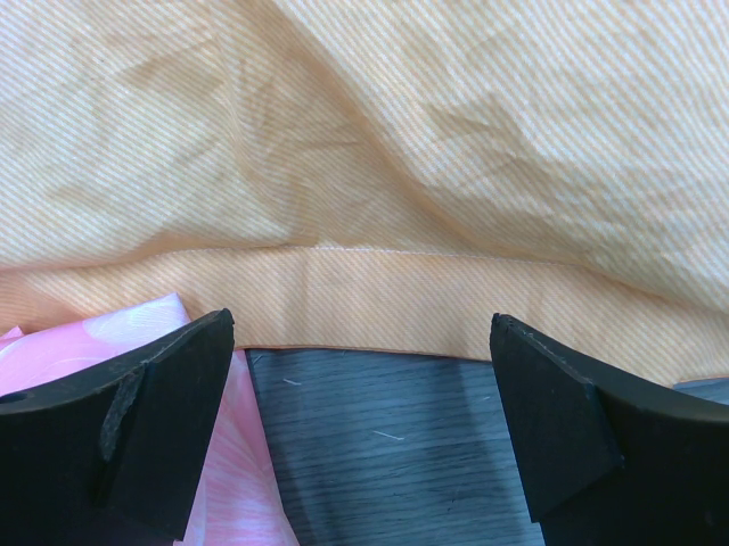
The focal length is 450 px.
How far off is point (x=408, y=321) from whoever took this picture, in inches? 7.4 inches.
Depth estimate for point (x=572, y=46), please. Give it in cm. 12.5 centimetres.
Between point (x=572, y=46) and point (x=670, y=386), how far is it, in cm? 13.7 centimetres.
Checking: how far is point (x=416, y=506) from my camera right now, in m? 0.172 metres.
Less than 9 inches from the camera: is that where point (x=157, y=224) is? Yes.
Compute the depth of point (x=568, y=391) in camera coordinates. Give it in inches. 3.6 inches.
